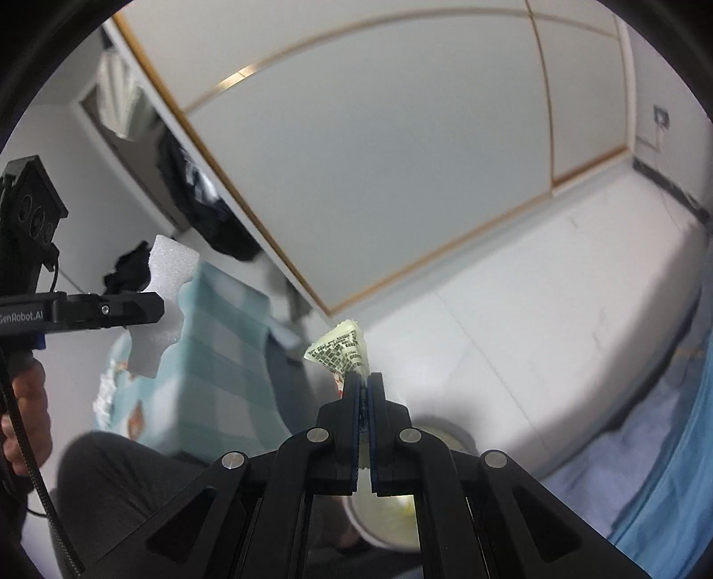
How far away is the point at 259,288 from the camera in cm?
109.0

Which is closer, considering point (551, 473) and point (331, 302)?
point (551, 473)

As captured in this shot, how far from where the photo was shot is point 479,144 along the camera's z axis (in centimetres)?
48.6

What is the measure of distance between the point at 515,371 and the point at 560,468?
264 millimetres

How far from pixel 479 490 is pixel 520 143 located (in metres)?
0.74

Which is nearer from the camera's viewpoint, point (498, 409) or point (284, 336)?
point (498, 409)

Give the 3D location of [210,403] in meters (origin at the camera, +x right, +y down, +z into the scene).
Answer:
(-0.213, 0.132, 0.327)

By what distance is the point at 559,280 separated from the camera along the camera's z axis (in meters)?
0.63

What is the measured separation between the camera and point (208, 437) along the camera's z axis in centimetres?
28.5

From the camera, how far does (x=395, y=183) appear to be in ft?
1.65

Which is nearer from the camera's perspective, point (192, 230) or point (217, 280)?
point (217, 280)

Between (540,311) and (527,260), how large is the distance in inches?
7.01

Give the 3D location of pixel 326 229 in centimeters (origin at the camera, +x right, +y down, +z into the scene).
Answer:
(-7.2, -15.9, 52.8)

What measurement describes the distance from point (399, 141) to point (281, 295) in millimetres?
720

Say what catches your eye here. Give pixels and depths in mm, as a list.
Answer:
- pale yellow-green printed wrapper [341,350]: 137 mm
- round white bin [387,523]: 359 mm

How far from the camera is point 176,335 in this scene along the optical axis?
161mm

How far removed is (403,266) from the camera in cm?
67.4

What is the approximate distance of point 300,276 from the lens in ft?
1.94
